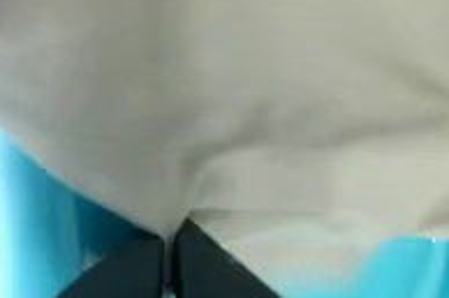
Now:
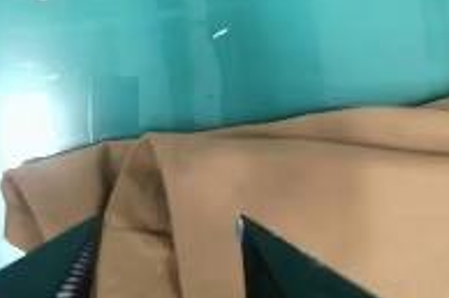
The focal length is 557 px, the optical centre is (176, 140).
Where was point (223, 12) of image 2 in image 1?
out of view
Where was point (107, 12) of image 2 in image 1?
out of view
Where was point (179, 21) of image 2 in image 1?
out of view
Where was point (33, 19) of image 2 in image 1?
out of view
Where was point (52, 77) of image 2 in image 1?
out of view
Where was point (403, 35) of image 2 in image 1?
out of view
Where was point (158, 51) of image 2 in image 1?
out of view
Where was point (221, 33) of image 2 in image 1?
out of view
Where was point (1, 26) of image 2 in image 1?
out of view
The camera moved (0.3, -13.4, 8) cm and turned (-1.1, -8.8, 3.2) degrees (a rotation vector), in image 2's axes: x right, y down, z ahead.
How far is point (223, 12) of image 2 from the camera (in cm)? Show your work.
Same point in image 1: out of view, so can't triangulate
Depth: about 24.1 cm
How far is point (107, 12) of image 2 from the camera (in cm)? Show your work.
Same point in image 1: out of view, so can't triangulate
Depth: about 23.5 cm
